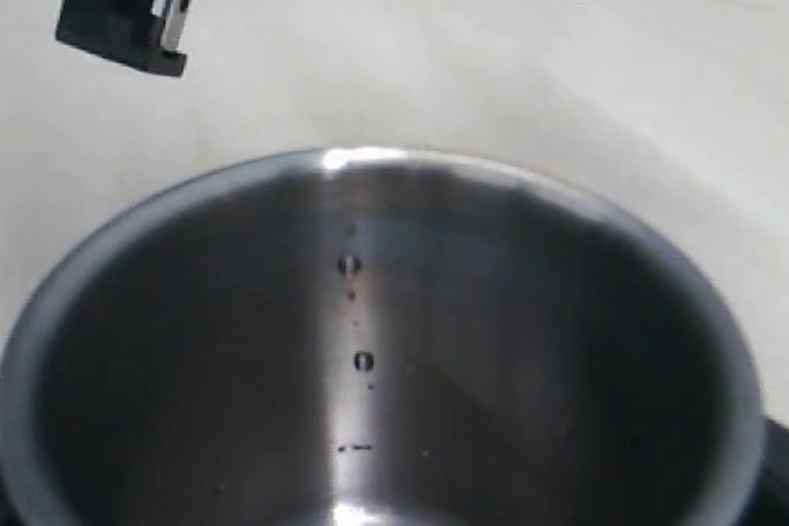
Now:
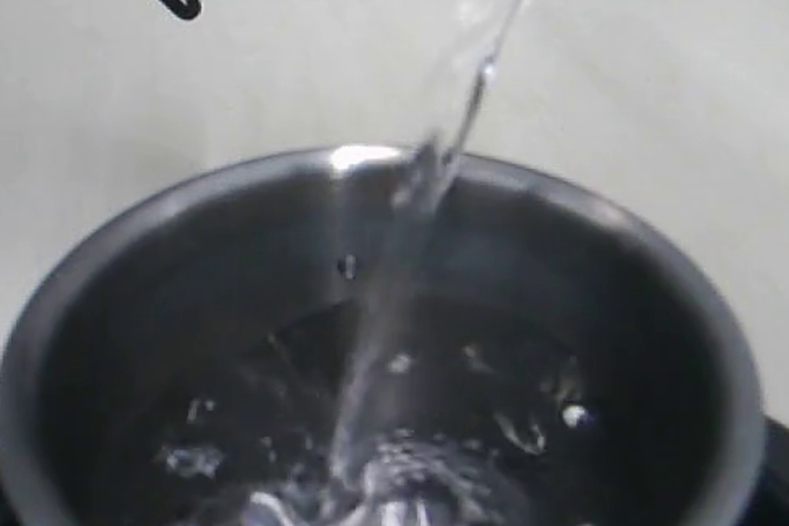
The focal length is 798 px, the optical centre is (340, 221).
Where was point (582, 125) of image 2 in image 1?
[455, 131]
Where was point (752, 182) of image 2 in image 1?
[611, 177]
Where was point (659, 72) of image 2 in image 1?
[528, 75]
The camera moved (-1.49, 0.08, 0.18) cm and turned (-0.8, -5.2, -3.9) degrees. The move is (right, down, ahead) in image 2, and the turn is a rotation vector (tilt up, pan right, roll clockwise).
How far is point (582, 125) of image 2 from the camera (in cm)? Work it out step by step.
In image 1: (455, 131)
Lens distortion: small
Without the rotation = (455, 131) rotated by (0.8, 5.2, 3.9) degrees = (537, 129)
Shift in x = 537 − 582 = -45 px
Pixels from centre = 537 − 340 = 197 px
Depth = (focal length × move right − pixels from centre × move ahead) ÷ shift = (798 × (-1.49) − 197 × 0.18) ÷ (-45) = (-1189.02 − 35.46) ÷ (-45) = -1224.48 ÷ (-45) = 27.2 cm
